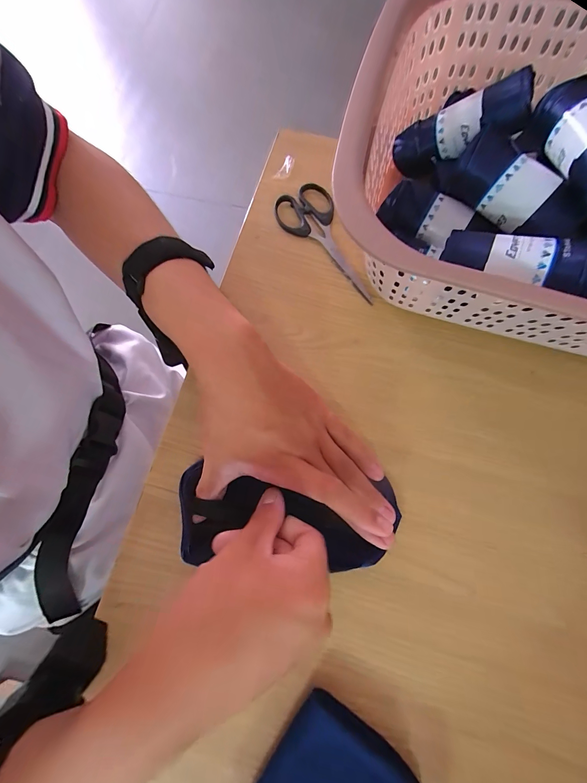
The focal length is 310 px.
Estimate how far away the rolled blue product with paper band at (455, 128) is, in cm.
25.8
